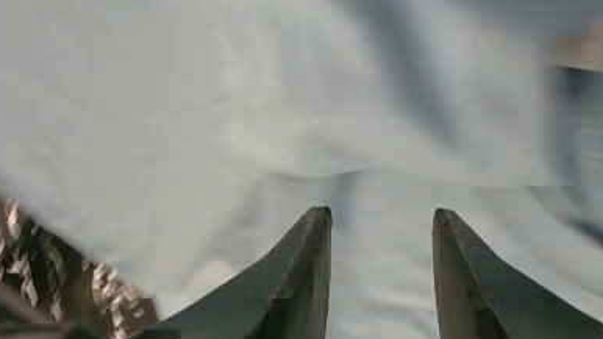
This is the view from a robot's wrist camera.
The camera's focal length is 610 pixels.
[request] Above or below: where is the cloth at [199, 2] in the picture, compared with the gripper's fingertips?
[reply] The cloth at [199, 2] appears above the gripper's fingertips in the picture.
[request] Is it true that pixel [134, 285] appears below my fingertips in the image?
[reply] Yes.
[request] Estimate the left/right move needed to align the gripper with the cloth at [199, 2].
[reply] It comes to 9.5 centimeters to the left.
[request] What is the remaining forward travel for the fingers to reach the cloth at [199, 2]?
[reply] Roughly 17.8 centimeters ahead of the tips.
